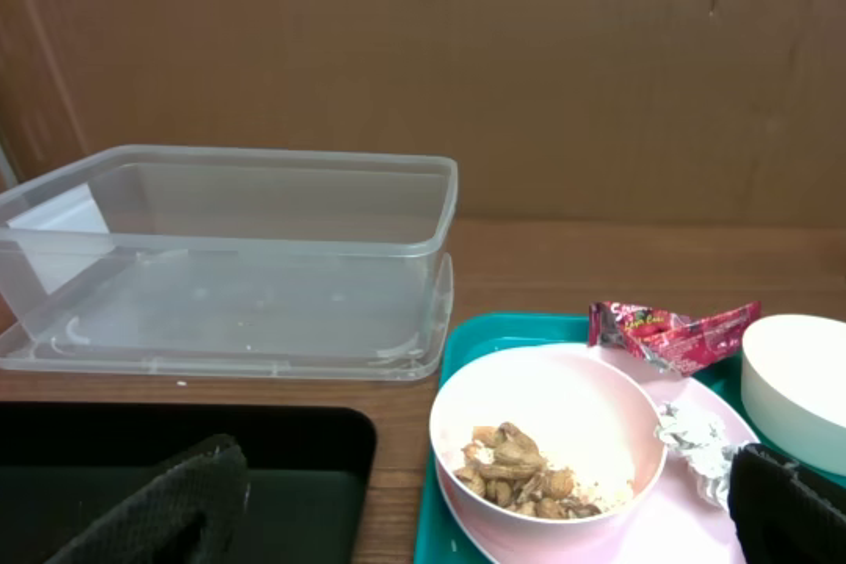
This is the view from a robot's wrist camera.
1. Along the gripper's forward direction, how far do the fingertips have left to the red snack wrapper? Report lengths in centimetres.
To be level with the red snack wrapper, the gripper must still advance 23.7 centimetres.
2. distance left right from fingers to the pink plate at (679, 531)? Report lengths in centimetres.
The lateral shift required before the jaws line up with the pink plate is 9.7 centimetres right.
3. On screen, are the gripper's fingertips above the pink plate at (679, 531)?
Yes.
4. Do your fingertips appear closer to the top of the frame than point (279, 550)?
Yes.
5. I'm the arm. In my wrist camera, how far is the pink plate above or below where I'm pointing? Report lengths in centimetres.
In tool coordinates, the vertical delta from the gripper's pointing axis to the pink plate is 15.5 centimetres down.
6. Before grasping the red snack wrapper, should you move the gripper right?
yes
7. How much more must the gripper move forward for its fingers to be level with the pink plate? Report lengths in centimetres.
Depth-wise, along the approach, the pink plate lies in front of the fingers by 10.6 centimetres.
